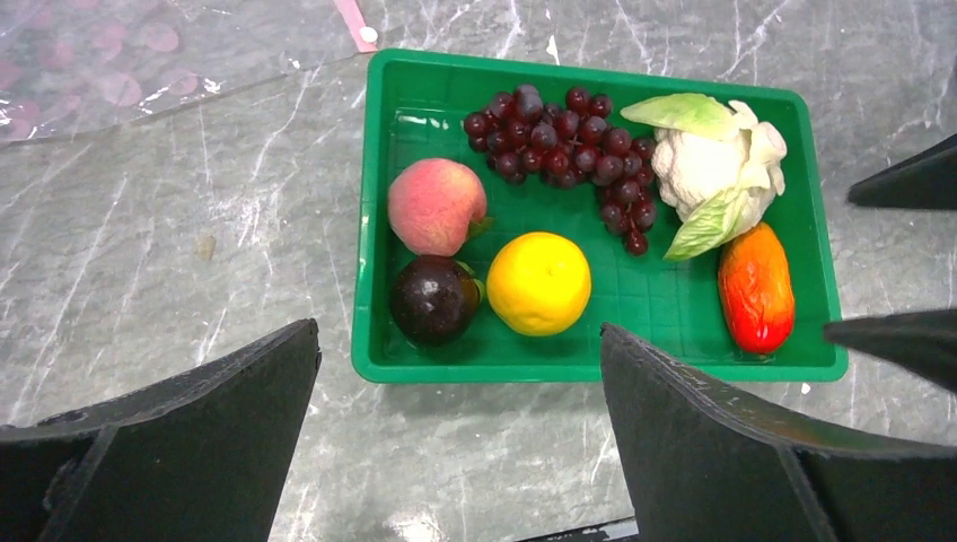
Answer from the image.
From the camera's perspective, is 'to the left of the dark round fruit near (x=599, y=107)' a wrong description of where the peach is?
no

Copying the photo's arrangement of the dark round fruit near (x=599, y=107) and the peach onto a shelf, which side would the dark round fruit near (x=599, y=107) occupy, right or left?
right

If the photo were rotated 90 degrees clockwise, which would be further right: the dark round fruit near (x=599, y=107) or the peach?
the dark round fruit

